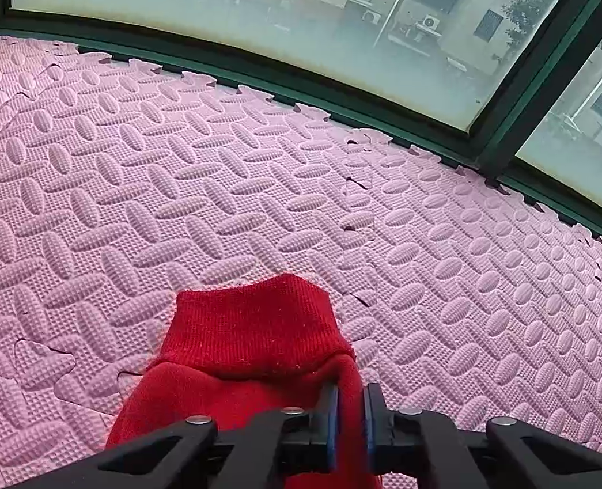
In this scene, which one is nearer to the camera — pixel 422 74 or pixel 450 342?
pixel 450 342

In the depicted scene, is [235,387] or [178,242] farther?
[178,242]

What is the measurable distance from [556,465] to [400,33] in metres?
0.401

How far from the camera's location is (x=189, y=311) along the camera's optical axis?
18.3 centimetres

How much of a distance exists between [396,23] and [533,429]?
388 millimetres

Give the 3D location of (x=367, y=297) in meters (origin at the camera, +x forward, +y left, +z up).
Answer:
(0.249, -0.039, -0.031)

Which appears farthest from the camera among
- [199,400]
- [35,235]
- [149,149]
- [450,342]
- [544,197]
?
[544,197]

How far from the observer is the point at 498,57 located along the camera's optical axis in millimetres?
370

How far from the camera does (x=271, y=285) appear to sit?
185mm

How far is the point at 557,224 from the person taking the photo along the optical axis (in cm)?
41.1

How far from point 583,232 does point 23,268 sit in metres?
0.538

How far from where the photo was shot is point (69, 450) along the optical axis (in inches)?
5.64

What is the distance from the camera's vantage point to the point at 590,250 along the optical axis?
1.325 feet

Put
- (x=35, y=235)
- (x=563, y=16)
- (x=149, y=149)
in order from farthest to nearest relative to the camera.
(x=563, y=16) → (x=149, y=149) → (x=35, y=235)

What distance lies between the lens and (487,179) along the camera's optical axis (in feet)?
1.363

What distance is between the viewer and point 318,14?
371mm

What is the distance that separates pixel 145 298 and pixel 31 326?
6.1 cm

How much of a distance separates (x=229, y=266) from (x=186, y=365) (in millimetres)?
83

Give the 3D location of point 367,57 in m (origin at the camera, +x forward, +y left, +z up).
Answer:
(0.396, -0.061, 0.188)

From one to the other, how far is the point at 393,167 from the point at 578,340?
214mm

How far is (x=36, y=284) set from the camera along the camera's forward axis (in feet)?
0.616

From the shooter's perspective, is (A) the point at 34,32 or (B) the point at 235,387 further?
(A) the point at 34,32

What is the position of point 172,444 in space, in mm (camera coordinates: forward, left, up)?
(82, 29, -42)
